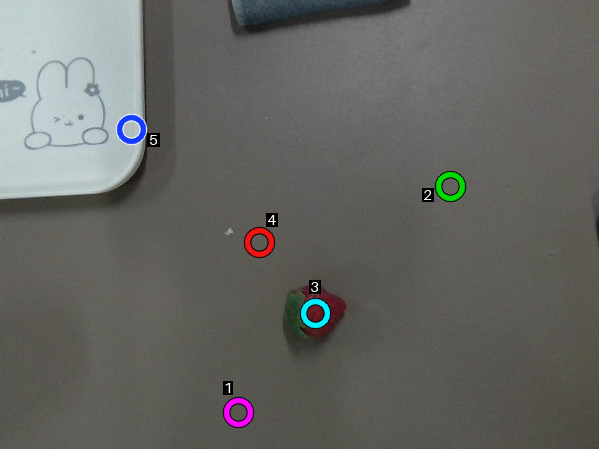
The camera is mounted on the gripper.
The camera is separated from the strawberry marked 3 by 24.9 cm.
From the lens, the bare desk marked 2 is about 27.9 cm away.
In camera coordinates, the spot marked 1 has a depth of 27.5 cm.
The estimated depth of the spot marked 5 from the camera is 29.4 cm.
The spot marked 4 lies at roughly 28.4 cm from the camera.
